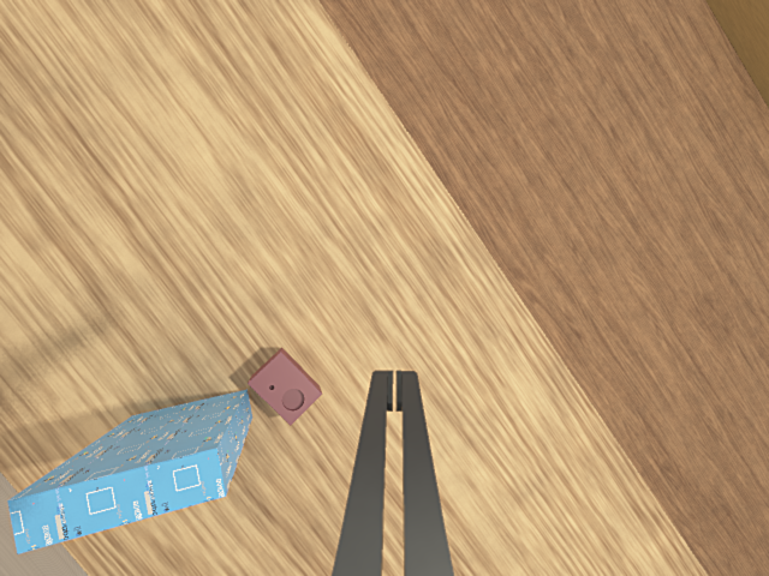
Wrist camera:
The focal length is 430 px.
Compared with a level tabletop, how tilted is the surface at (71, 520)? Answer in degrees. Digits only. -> 0
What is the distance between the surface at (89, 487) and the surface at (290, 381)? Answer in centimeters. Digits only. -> 20.6
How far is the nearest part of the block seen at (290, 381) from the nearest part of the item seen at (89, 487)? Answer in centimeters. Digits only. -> 1.4
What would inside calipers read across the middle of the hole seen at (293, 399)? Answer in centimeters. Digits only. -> 2.3
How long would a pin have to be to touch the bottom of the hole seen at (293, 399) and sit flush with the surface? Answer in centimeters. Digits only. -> 0.7
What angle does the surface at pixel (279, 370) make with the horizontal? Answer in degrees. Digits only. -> 0
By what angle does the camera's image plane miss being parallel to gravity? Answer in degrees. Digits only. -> 77
